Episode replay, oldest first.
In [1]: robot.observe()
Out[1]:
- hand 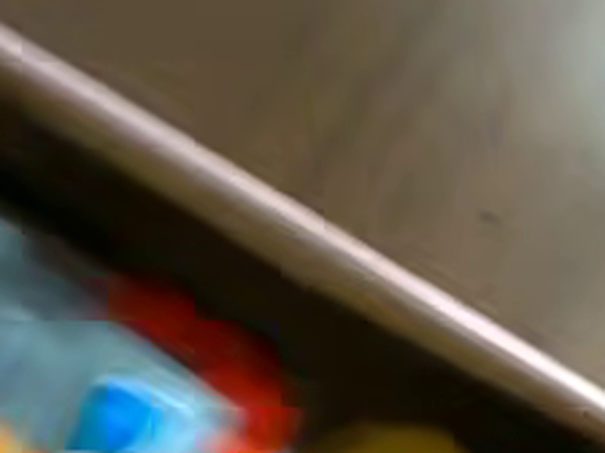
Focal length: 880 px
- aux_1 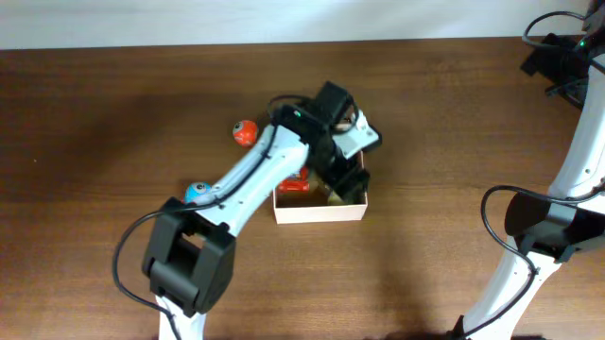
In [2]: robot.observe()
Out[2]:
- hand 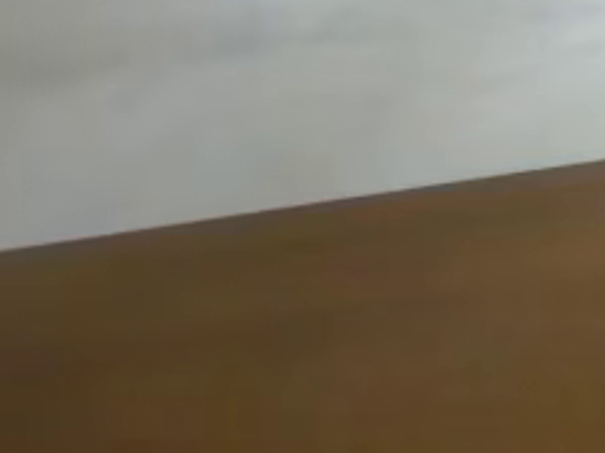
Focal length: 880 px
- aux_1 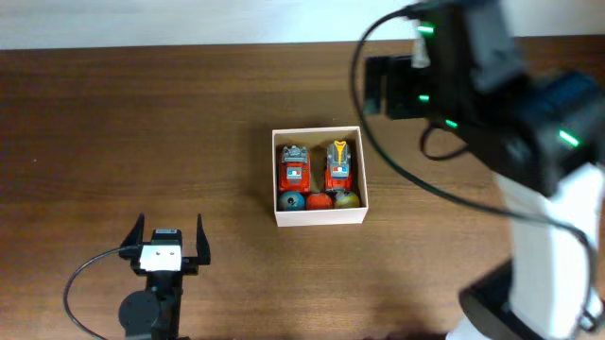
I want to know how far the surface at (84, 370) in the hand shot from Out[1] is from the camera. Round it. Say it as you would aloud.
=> Thirteen centimetres
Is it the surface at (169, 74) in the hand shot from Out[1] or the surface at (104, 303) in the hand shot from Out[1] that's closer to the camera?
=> The surface at (104, 303) in the hand shot from Out[1]
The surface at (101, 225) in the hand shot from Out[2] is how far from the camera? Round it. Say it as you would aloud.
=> Sixty-eight centimetres
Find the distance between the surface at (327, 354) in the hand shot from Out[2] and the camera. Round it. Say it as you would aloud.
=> Forty-six centimetres
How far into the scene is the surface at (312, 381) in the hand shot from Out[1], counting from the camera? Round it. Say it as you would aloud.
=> Twenty centimetres
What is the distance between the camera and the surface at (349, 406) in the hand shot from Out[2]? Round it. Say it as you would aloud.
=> Forty-two centimetres
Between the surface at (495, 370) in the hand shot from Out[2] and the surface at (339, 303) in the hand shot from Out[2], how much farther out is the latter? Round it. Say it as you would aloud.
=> Ten centimetres
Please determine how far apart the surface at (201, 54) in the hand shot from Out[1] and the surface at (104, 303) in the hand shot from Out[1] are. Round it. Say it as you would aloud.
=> Nine centimetres
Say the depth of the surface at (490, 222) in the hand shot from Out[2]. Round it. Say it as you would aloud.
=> Fifty-five centimetres
